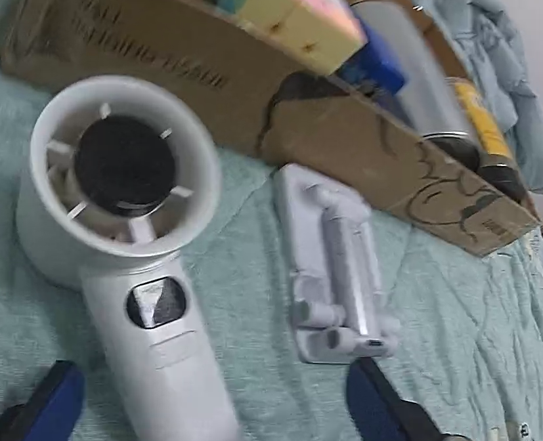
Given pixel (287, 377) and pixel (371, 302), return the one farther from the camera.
pixel (371, 302)
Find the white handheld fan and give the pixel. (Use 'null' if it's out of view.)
(148, 258)
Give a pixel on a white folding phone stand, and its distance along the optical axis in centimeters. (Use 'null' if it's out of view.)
(335, 264), 21cm
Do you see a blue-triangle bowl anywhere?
no
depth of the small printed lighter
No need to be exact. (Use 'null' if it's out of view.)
null
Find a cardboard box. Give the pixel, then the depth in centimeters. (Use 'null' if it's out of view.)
(160, 62), 17cm
